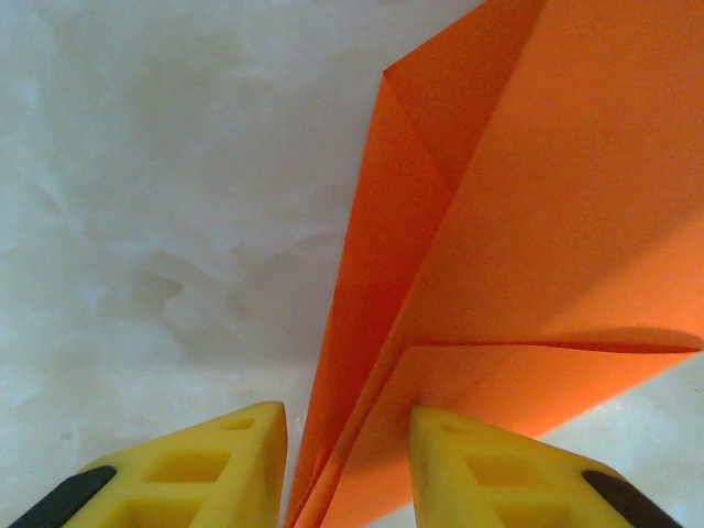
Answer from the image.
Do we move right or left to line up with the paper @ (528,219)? right
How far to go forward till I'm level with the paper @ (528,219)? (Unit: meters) 0.006
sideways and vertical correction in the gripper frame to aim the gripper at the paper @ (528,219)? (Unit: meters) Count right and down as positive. [0.033, -0.045]
